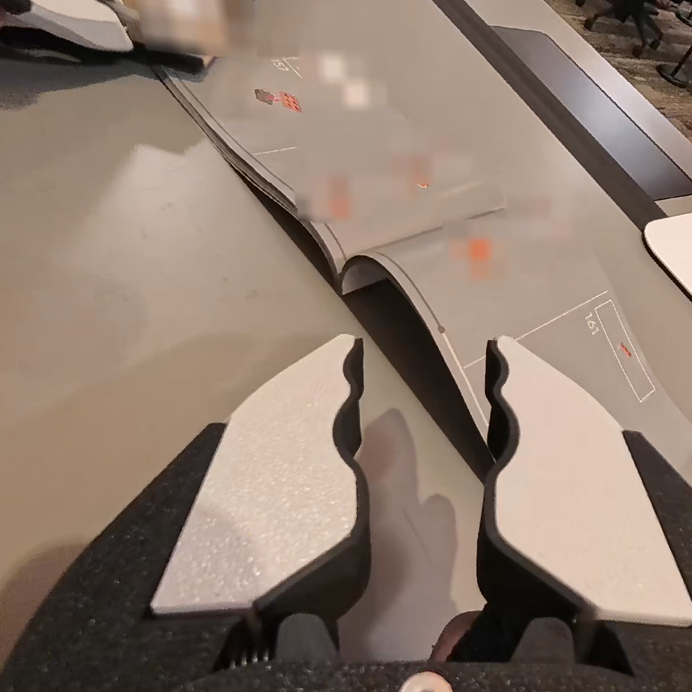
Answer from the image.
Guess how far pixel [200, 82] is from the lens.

Close to 30.6 cm.

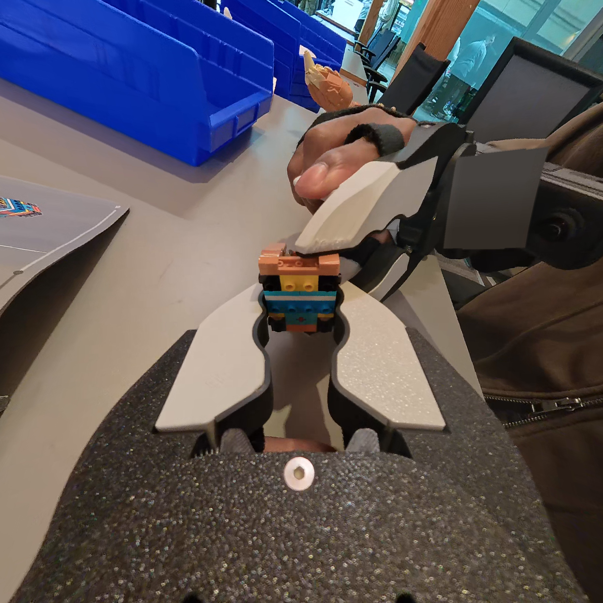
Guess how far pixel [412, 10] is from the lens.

Close to 379.4 cm.

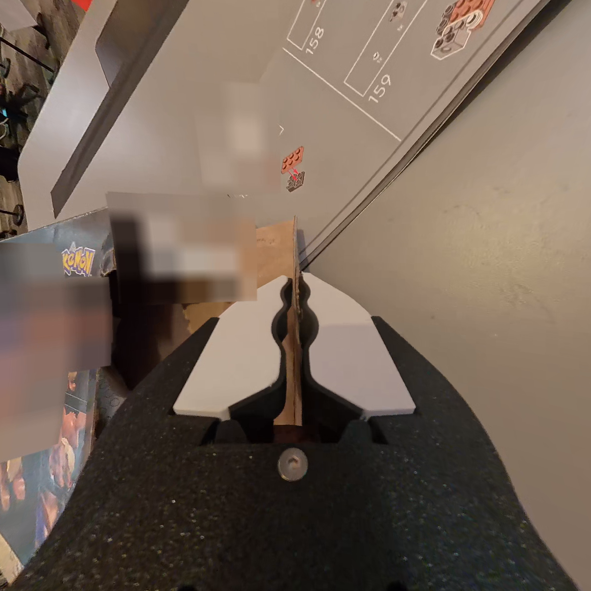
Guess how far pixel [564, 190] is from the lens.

Close to 10.6 cm.

